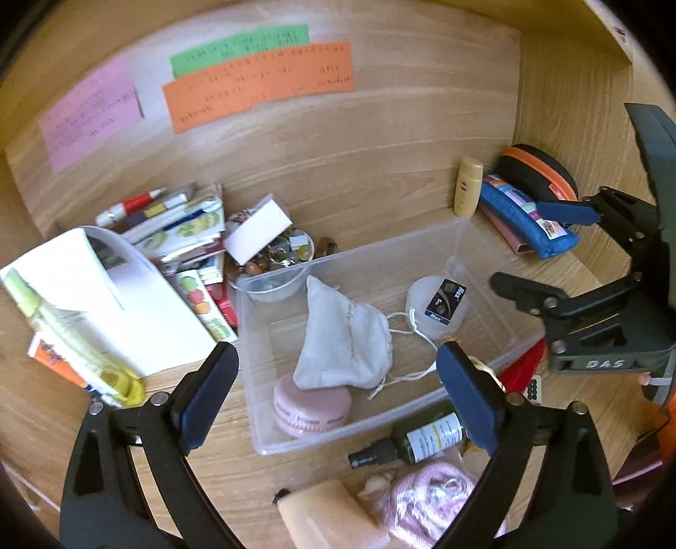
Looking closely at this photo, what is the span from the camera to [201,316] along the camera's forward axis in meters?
0.236

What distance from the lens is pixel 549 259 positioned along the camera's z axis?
30.9 cm

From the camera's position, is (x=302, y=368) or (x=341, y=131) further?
(x=341, y=131)

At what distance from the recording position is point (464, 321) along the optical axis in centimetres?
26.2

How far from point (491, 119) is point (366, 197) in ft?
0.861

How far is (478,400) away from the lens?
0.224ft

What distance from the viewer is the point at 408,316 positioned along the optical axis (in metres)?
0.246

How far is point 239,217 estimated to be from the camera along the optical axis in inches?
10.41

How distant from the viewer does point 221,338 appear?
0.864 ft

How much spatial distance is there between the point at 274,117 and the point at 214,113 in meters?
0.067

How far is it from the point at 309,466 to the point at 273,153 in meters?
0.320

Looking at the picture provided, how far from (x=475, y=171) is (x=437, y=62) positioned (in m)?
0.169

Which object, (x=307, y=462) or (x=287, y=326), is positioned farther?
(x=287, y=326)

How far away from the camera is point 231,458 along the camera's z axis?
0.596 ft

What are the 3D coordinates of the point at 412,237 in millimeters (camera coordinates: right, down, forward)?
(77, -36, 260)

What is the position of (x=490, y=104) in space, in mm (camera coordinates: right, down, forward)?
(245, -271, 299)

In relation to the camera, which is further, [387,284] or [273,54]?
[387,284]

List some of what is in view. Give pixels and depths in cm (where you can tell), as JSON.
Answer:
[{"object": "clear bin", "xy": [271, 427]}, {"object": "wooden counter", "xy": [380, 178], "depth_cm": 34.0}]
